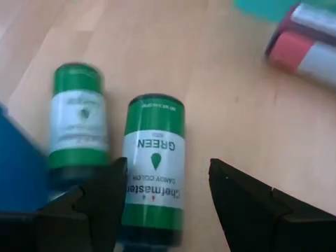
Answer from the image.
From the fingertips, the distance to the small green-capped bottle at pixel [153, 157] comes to 0.012 m.
